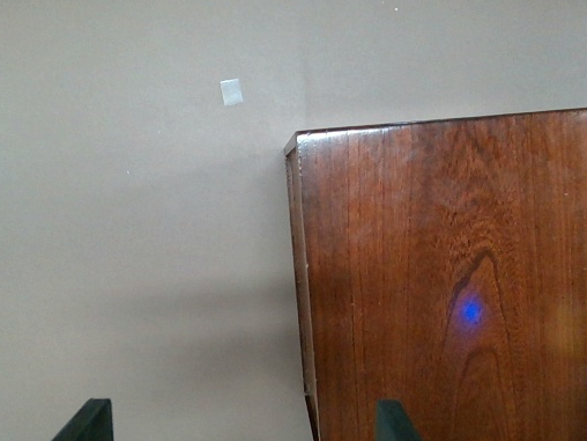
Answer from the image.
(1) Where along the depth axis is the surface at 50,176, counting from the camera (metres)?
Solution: About 0.56 m.
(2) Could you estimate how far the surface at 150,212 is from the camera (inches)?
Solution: That's 23 in.
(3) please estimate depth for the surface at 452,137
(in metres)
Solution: Roughly 0.38 m from the viewpoint.
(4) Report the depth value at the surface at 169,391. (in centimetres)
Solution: Depth: 60 cm.
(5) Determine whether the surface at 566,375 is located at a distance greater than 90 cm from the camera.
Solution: No
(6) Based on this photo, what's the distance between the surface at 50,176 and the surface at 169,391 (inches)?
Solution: About 13 in, straight-line.
